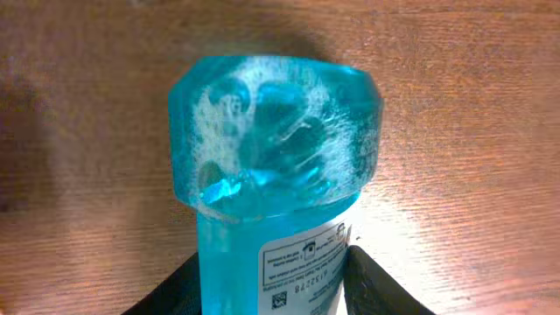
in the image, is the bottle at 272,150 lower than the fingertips no
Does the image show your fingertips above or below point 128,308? above
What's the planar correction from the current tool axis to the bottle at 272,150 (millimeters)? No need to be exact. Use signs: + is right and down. -1, -45
